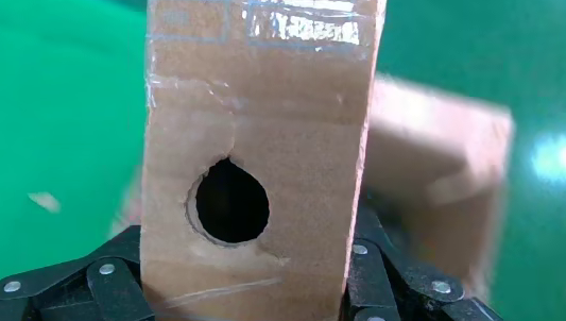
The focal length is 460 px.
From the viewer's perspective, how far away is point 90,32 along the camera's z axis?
21.92 inches

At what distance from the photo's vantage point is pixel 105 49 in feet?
1.811

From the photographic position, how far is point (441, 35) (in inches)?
22.79

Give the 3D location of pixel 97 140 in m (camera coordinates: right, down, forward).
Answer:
(-0.222, -0.023, 0.538)

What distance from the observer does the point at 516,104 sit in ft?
1.886

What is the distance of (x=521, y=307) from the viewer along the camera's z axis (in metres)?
0.547

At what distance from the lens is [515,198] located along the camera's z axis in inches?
22.11

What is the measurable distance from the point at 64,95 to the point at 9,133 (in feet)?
0.264

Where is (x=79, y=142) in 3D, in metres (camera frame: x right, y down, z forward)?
(-0.244, -0.021, 0.536)

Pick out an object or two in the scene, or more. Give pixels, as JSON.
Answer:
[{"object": "cardboard box", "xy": [256, 117]}]

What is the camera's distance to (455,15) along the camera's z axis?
0.583m

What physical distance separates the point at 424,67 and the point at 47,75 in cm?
45.5

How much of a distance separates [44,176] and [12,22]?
0.198 metres

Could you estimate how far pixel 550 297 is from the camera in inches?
21.67

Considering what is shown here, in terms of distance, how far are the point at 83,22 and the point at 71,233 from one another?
0.842ft
